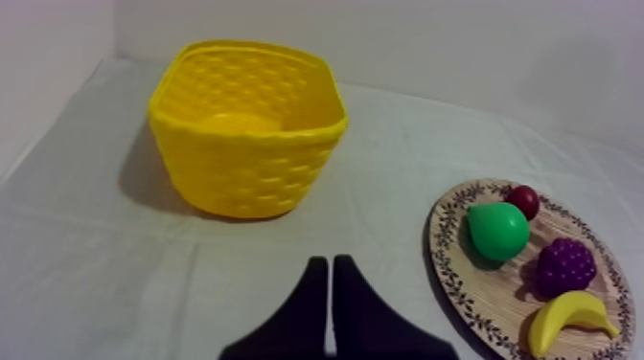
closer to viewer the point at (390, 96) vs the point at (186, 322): point at (186, 322)
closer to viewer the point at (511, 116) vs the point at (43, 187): point at (43, 187)
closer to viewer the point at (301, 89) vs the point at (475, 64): point at (301, 89)
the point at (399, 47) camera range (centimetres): 65.0
